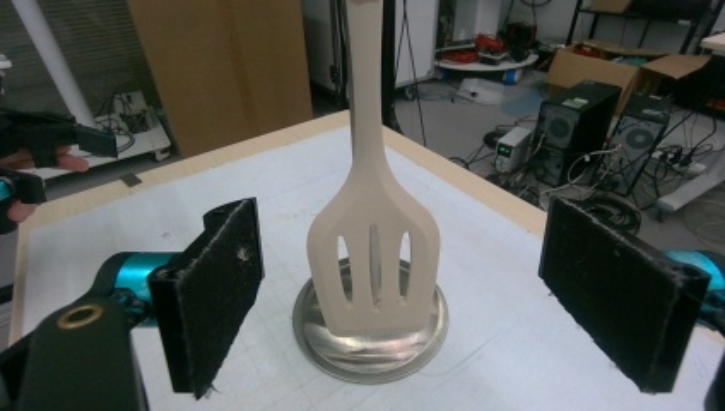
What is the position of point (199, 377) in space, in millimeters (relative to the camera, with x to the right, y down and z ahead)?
(-31, 33, 71)

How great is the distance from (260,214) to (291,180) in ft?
0.28

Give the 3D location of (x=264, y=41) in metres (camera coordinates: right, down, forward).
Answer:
(-0.483, -0.800, 1.822)

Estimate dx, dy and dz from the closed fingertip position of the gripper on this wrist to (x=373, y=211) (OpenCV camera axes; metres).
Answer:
(-0.002, -0.003, 0.097)

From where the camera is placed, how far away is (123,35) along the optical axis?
2.12 m

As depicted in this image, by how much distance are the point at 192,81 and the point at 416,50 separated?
152.1cm

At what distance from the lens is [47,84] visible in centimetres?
199.3

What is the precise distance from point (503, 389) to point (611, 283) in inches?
10.45

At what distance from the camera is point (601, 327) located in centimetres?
7.8

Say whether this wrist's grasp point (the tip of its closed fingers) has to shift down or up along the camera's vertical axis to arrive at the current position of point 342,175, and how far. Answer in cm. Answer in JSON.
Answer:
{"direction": "up", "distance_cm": 5.1}

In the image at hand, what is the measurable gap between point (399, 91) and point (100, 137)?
8.283 ft

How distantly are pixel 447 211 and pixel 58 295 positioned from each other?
1.480ft

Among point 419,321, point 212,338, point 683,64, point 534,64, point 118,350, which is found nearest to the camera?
point 118,350

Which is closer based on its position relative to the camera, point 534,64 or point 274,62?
point 274,62

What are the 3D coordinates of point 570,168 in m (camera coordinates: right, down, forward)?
(0.909, -0.158, 1.619)

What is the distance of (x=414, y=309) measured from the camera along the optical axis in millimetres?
231

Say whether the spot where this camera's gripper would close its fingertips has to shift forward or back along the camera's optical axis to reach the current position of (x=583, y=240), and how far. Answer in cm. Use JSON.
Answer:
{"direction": "back", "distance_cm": 2.9}

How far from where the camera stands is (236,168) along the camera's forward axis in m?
0.59

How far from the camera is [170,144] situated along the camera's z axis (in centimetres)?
196.3

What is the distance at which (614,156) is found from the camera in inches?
59.28

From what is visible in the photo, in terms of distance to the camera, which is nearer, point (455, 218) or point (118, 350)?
point (118, 350)

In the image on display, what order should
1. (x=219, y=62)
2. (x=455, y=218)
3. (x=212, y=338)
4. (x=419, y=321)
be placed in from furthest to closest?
1. (x=219, y=62)
2. (x=455, y=218)
3. (x=419, y=321)
4. (x=212, y=338)

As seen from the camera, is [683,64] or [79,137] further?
[683,64]

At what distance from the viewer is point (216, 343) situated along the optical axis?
0.253 feet

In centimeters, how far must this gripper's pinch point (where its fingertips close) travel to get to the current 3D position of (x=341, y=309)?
13.1

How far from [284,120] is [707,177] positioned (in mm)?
1966

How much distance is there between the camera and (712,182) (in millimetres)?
1504
